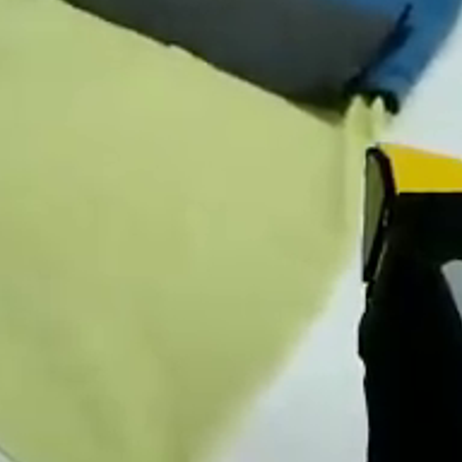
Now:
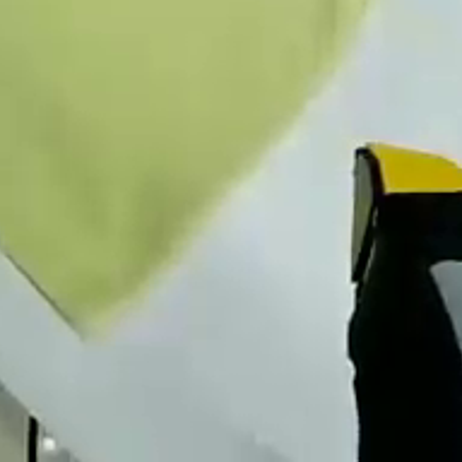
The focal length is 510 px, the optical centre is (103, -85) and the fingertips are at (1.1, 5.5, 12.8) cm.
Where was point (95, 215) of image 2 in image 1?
[119, 437]
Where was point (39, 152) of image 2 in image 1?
[57, 385]
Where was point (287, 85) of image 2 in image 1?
[301, 288]
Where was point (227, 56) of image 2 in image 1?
[235, 272]
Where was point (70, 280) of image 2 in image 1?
out of view
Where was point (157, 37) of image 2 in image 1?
[162, 264]
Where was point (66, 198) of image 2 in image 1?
[88, 424]
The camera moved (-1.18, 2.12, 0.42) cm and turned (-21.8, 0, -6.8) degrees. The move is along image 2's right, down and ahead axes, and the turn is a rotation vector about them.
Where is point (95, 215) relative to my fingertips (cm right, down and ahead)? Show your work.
Match in image 1: (119, 437)
Lens distortion: too large to triangulate
Estimated depth ~ 16.6 cm
Right of the camera ~ -0.3 cm
Down from the camera ~ 11.2 cm
From the fingertips = (right, down, depth) - fingertips = (-0.3, 11.2, 16.6) - (1.1, 5.5, 12.8) = (-1.4, 5.7, 3.8) cm
If I closed now, would that point be between the fingertips? no
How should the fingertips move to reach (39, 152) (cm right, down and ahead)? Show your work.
Match in image 1: (57, 385)
Lens distortion: too large to triangulate
Estimated depth ~ 18.6 cm
Right of the camera ~ -2.6 cm
Down from the camera ~ 9.4 cm
From the fingertips = (right, down, depth) - fingertips = (-2.6, 9.4, 18.6) - (1.1, 5.5, 12.8) = (-3.7, 3.9, 5.8) cm
If I closed now, would that point be between the fingertips? no
